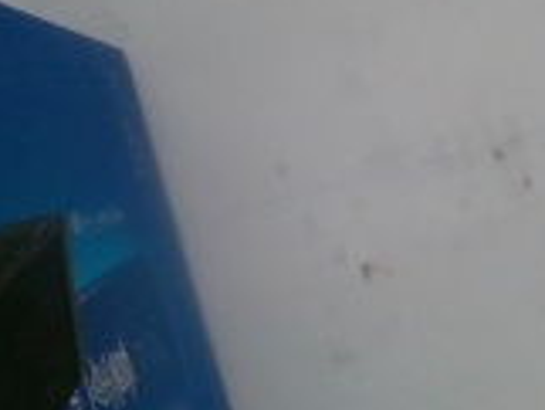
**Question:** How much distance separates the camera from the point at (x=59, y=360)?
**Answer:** The depth is 9.6 cm.

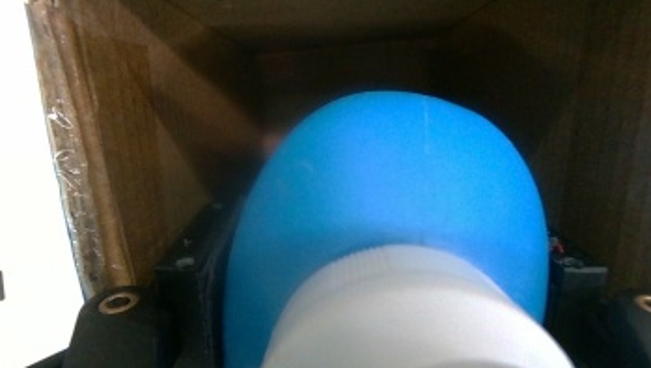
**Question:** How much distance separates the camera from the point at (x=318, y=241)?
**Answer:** The depth is 7.2 cm.

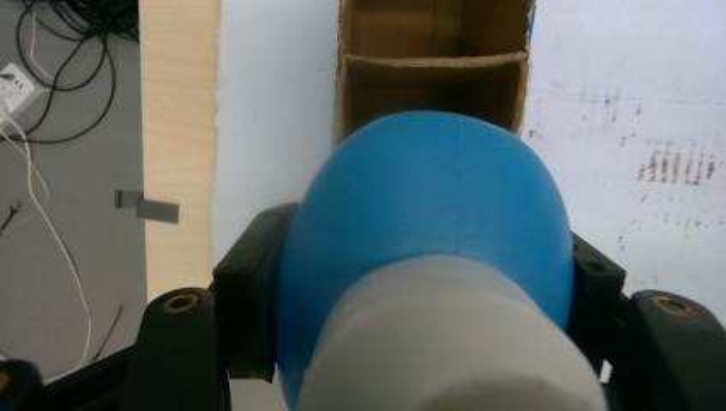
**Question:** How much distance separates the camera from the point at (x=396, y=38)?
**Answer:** The depth is 33.5 cm.

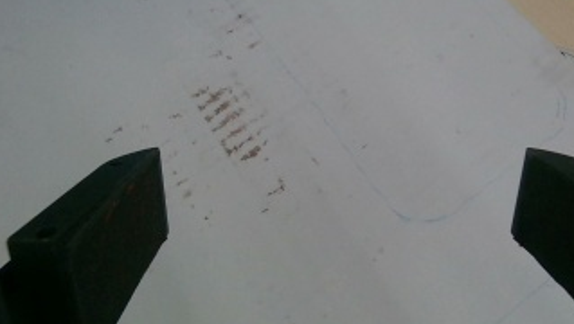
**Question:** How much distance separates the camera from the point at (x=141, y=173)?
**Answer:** The depth is 8.3 cm.

